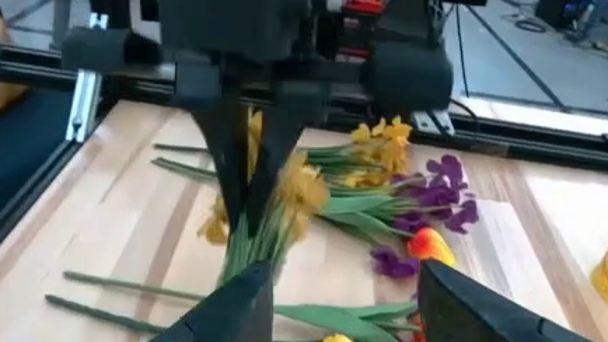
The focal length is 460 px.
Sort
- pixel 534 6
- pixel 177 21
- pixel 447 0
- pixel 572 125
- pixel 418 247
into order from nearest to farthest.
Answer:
1. pixel 177 21
2. pixel 418 247
3. pixel 572 125
4. pixel 447 0
5. pixel 534 6

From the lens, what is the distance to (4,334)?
12.07 inches

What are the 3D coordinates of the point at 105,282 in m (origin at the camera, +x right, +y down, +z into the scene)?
(-0.159, 0.089, 0.354)

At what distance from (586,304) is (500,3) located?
533.6 cm

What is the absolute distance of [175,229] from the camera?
0.42 meters

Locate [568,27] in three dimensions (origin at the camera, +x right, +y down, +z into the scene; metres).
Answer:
(2.610, -1.413, 4.554)

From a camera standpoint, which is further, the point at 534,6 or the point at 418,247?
the point at 534,6

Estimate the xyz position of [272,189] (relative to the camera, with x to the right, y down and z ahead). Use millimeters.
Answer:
(-16, 10, 236)

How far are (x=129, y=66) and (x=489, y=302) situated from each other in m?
0.20

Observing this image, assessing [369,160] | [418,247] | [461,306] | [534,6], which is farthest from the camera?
[534,6]

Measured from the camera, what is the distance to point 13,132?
3.315 ft

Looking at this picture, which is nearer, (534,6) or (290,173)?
(290,173)

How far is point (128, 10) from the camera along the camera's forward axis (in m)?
0.54

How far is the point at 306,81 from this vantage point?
22.0cm

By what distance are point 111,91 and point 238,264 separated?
1.423 feet

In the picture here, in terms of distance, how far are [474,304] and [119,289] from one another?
33.4cm

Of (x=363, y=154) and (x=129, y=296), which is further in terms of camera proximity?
(x=363, y=154)

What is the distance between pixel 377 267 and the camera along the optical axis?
1.345 ft

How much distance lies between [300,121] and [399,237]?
0.25 m

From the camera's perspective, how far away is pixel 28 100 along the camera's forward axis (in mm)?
1127

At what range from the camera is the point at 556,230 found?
497 millimetres

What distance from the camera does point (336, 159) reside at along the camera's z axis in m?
0.52

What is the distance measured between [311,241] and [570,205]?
1.103 feet
